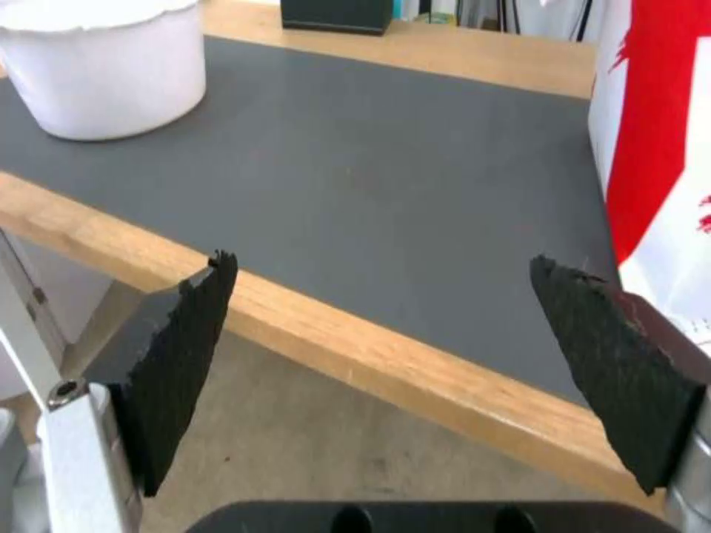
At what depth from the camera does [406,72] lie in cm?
55.2

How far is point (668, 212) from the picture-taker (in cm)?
20.5

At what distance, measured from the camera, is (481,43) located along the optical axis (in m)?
0.655

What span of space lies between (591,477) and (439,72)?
0.476m

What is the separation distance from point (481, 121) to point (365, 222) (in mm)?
219

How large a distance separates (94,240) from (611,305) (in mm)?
352

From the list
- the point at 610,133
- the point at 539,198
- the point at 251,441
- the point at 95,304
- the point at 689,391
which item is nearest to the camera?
the point at 689,391

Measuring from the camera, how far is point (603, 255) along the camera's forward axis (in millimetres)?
282

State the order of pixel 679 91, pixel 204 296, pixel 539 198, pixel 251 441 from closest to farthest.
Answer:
pixel 204 296 → pixel 679 91 → pixel 539 198 → pixel 251 441

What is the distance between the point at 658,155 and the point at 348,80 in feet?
1.308

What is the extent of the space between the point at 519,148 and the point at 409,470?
74.1cm

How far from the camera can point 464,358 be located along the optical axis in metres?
0.225

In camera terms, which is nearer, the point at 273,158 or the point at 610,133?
the point at 610,133

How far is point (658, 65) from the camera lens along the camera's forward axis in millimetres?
214

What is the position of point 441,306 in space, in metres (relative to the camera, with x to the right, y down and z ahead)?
(0.060, 0.021, 0.251)

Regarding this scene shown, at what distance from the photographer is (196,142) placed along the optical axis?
0.406m

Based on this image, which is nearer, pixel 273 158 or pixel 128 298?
pixel 273 158

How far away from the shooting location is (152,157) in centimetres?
38.5

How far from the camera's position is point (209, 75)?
54.1 cm

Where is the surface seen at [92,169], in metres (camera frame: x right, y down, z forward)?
(-0.268, -0.075, 0.371)

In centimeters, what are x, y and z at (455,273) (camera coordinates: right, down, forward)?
(7.5, 0.4, 27.1)

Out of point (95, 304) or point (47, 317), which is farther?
point (95, 304)

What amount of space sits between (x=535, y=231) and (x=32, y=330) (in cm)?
95.8
